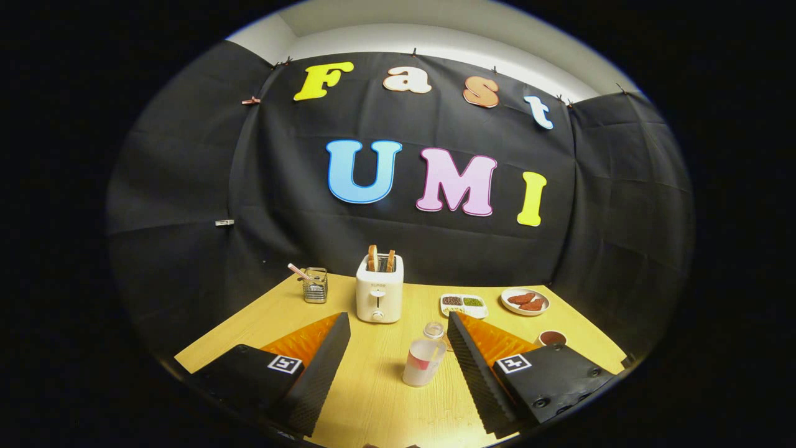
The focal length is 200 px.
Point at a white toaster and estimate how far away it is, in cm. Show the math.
Pixel: (380, 285)
Edge pixels: (356, 289), (402, 289)
Apparent size = 402 − 356 = 46 px
True size ≈ 11.1 cm
Depth = focal length × true size ÷ apparent size = 200 × 11.1 ÷ 46 = 48.3 cm
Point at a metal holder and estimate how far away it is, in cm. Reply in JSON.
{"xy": [316, 288], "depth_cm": 53.3}
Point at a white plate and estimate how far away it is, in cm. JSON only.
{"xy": [515, 291], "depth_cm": 67.8}
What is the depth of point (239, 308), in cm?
74.6
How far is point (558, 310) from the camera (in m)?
0.54
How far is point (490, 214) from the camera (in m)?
0.84
